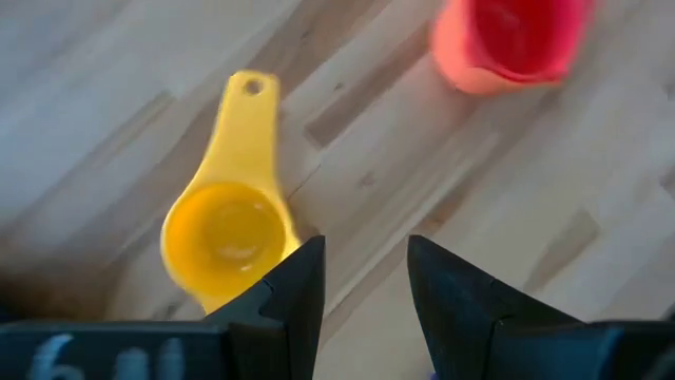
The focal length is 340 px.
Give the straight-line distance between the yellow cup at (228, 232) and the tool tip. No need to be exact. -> 6 in
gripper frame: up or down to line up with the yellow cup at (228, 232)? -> down
